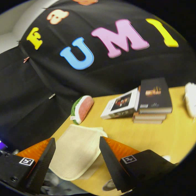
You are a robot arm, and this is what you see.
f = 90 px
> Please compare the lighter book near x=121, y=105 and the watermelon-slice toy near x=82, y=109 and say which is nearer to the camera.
Looks like the lighter book.
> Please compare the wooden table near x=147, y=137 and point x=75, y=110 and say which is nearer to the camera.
Looks like the wooden table near x=147, y=137.
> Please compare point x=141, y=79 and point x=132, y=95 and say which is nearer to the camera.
Looks like point x=132, y=95.
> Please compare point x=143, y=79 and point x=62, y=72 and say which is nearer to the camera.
Looks like point x=143, y=79.
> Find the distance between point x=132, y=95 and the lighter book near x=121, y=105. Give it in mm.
Approximately 93mm.
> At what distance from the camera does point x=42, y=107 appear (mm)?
Depth: 969mm.
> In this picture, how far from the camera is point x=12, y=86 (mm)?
The depth is 697mm.
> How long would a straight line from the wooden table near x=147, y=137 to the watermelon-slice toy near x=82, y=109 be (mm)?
~513mm
